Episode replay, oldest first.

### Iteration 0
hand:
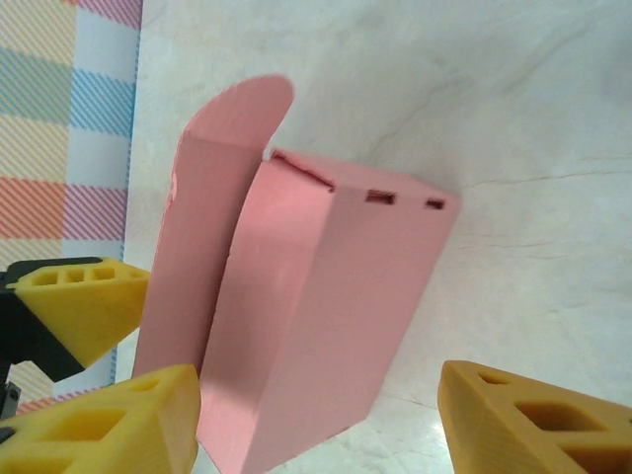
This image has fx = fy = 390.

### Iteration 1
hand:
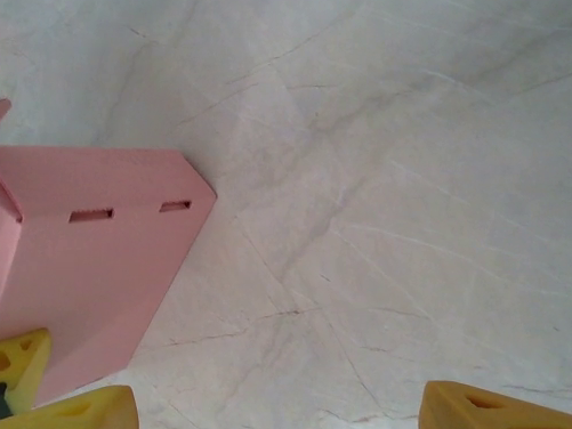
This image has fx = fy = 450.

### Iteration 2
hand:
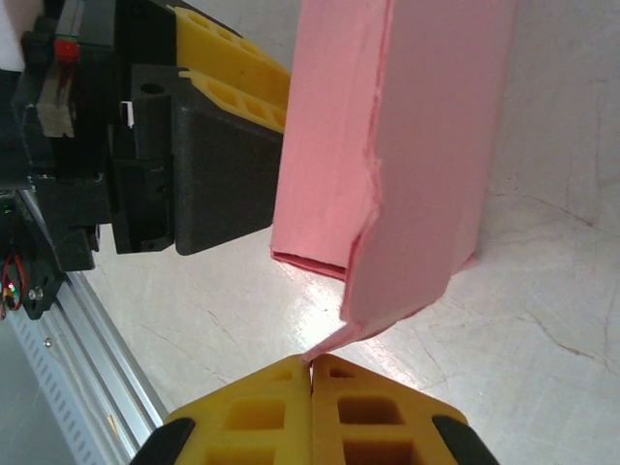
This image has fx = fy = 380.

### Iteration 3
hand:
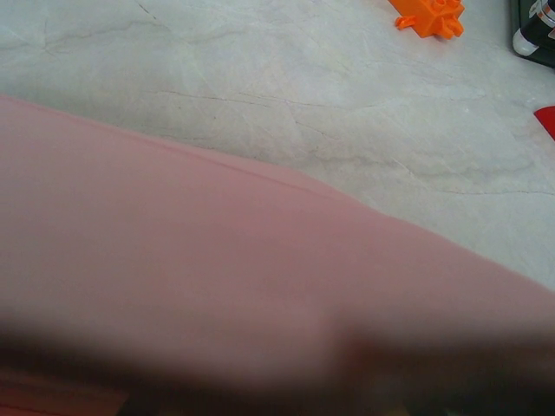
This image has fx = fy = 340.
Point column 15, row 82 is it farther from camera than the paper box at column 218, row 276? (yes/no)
yes
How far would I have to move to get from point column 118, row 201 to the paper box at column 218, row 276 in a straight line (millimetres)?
57
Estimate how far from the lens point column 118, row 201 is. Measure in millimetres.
154
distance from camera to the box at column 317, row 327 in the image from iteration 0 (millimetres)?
163
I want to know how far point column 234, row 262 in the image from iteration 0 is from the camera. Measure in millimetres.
161
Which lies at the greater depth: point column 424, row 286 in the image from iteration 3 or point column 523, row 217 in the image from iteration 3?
point column 523, row 217 in the image from iteration 3
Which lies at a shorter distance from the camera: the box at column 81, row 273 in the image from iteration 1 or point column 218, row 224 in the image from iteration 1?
box at column 81, row 273 in the image from iteration 1
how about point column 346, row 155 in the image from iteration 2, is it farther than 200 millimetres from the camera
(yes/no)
no
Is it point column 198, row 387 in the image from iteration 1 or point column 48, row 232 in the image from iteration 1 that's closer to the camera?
point column 48, row 232 in the image from iteration 1
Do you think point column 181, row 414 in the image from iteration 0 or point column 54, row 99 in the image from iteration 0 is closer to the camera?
point column 181, row 414 in the image from iteration 0
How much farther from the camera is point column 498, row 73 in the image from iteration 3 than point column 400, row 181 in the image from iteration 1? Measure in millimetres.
86
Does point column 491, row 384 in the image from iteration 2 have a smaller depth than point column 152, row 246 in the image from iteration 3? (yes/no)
no
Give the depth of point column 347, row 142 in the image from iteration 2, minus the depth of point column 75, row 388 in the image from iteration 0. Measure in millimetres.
-559
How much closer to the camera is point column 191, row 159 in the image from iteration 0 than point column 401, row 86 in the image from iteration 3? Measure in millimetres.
100
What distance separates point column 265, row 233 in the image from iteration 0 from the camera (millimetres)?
152
